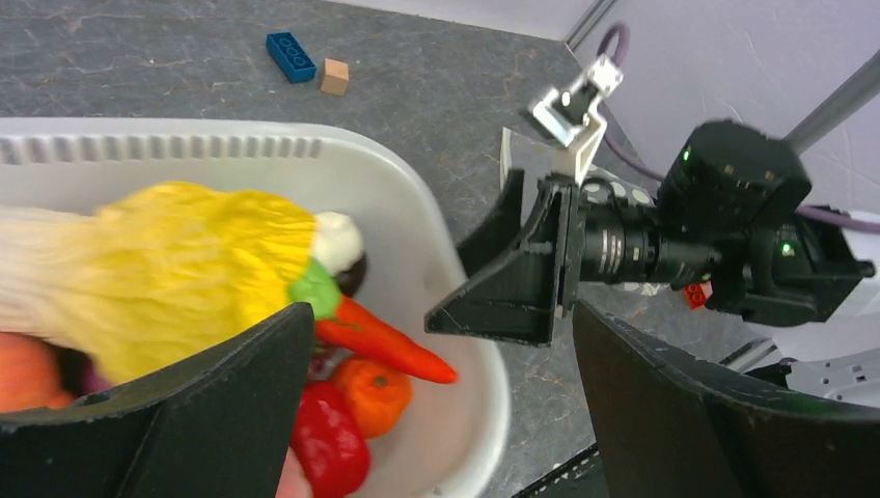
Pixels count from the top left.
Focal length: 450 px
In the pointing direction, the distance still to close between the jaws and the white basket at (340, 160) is 18 cm.
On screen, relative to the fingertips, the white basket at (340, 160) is higher.
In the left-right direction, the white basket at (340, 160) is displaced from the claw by 8 cm left.
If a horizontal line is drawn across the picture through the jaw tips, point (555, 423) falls below it.
